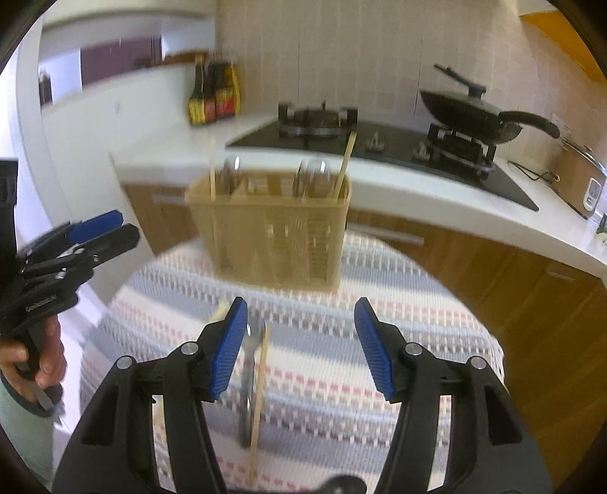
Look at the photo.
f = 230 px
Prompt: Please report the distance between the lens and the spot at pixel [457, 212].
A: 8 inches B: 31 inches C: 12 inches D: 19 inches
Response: C

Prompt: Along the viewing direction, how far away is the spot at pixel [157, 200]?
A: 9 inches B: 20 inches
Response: B

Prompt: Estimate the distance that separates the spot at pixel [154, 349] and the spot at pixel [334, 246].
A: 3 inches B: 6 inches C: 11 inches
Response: C

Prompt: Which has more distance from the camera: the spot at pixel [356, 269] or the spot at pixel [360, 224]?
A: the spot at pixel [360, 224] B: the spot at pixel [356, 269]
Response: A

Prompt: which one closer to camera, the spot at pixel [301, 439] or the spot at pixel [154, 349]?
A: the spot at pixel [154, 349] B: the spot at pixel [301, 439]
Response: B

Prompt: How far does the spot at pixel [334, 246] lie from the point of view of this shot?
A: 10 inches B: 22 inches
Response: A

